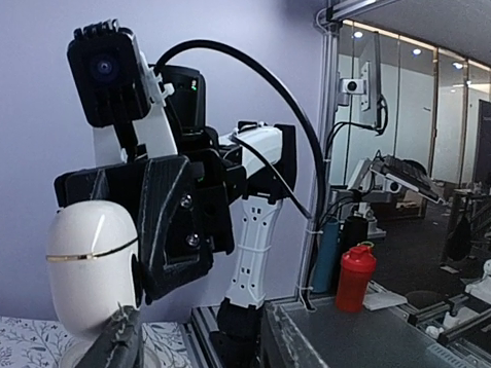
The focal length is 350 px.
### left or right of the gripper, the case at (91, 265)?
left

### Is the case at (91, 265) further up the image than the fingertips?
yes

